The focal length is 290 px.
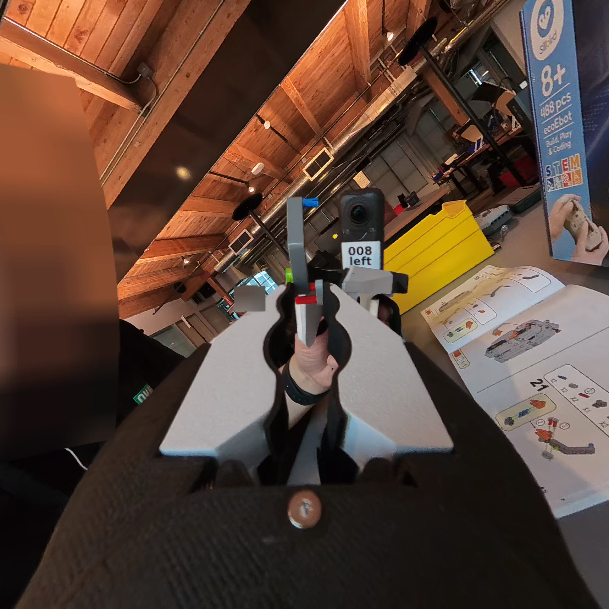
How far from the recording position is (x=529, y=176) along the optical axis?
3.204 meters

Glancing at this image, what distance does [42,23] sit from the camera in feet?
7.029

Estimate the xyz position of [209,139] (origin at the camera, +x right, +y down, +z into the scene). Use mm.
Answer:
(-990, -1716, 3046)

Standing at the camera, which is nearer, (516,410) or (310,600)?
(310,600)

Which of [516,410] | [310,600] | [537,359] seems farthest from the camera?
[537,359]

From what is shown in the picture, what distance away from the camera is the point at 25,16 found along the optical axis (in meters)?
2.058

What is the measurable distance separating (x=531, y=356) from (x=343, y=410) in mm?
230

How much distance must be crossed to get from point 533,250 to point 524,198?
226 millimetres

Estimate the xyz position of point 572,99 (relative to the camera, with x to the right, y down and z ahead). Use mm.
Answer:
(204, -155, 216)

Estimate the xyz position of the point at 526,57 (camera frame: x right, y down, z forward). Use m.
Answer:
(0.198, -0.219, 0.255)

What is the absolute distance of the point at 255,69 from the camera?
2.693 meters

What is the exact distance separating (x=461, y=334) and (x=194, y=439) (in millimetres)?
317

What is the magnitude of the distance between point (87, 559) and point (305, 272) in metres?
0.116

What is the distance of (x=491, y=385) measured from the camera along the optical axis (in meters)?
0.228

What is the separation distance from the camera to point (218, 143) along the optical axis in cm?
302.1

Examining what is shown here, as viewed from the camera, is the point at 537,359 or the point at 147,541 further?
the point at 537,359

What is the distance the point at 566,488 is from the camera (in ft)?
0.458

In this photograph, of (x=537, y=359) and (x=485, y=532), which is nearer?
(x=485, y=532)

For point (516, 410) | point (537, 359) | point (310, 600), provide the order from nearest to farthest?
point (310, 600) < point (516, 410) < point (537, 359)

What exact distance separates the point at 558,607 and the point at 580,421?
6.98 inches

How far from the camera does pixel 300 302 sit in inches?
5.95

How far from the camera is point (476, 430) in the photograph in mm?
66

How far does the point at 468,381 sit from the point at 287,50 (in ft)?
10.855
